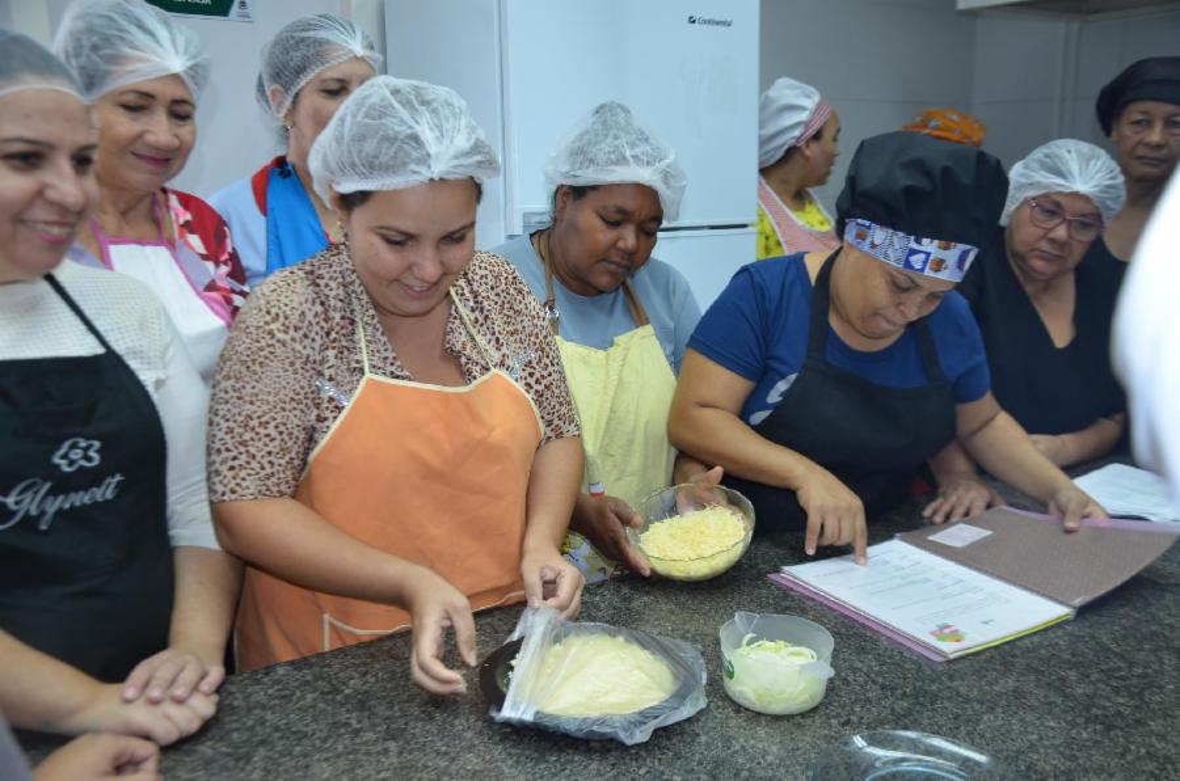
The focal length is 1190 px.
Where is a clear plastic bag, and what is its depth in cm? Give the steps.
Location: (555, 674)
Opposite edges: (513, 671), (704, 695)
Span in the image = √((704 - 513)² + (695 - 671)²) = 193 px
Real span ≈ 22.7 cm
Distance = focal length × real span / span in the image = 1190 × 22.7 / 193 = 140.0 cm
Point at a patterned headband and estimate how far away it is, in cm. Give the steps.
Location: (911, 250)
Opposite edges: (845, 232), (970, 266)
Span in the image = √((970 - 845)² + (266 - 232)²) = 130 px
Real span ≈ 20.0 cm
Distance = focal length × real span / span in the image = 1190 × 20.0 / 130 = 183.1 cm
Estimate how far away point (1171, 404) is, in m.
0.860
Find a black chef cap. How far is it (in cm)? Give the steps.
Location: (924, 188)
Opposite edges: (846, 178), (1003, 198)
Span in the image = √((1003 - 846)² + (198 - 178)²) = 158 px
Real span ≈ 24.1 cm
Distance = focal length × real span / span in the image = 1190 × 24.1 / 158 = 181.5 cm
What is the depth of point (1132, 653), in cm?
155.0
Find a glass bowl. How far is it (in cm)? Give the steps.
Location: (682, 507)
Opposite edges: (627, 532), (753, 524)
Span in the image = √((753 - 627)² + (532 - 524)²) = 126 px
Real span ≈ 19.6 cm
Distance = focal length × real span / span in the image = 1190 × 19.6 / 126 = 185.1 cm
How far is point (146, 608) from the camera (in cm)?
148.9
